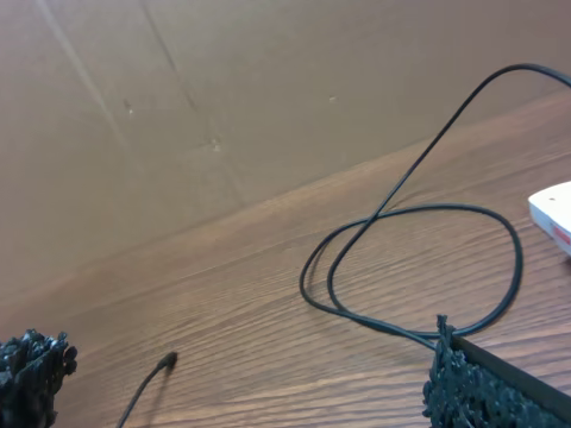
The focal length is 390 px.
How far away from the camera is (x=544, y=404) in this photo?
0.217ft

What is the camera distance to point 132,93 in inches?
22.78

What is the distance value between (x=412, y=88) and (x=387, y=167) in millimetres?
116

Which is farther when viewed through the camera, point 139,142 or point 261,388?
point 139,142

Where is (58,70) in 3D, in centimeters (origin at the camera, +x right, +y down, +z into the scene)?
(-35.2, -22.3, 56.5)

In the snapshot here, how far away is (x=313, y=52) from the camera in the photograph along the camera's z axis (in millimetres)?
546

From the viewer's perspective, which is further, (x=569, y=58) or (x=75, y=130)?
(x=75, y=130)

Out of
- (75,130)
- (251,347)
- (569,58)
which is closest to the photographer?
(251,347)

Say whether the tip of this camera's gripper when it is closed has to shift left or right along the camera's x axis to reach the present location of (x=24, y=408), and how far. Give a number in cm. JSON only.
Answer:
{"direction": "left", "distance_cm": 4.6}

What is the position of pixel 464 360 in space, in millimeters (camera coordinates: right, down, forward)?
(38, 32, 87)

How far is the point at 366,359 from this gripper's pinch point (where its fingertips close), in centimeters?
23.8

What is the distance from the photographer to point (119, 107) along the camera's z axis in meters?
0.59

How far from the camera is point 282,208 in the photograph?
0.59 metres

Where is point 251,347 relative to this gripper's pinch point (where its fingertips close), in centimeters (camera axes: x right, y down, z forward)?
(-2.4, 9.2, 27.0)

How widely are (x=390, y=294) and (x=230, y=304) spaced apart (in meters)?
0.18

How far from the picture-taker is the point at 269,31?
534mm

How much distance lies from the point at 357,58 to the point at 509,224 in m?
0.31

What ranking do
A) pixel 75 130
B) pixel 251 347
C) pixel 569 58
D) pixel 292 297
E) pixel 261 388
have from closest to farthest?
pixel 261 388 < pixel 251 347 < pixel 292 297 < pixel 569 58 < pixel 75 130

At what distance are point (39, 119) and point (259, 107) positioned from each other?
0.37m

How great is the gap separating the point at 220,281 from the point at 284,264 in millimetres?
90

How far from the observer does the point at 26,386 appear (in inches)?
2.96

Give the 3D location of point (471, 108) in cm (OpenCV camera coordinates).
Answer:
(26.3, -15.0, 57.2)

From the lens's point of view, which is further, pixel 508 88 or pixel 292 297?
pixel 508 88

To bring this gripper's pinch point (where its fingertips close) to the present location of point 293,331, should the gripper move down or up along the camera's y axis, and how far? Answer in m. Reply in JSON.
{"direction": "down", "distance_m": 0.075}

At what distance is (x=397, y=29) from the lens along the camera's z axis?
0.53 meters

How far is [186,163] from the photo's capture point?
0.63 meters

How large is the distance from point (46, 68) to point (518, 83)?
68.8 cm
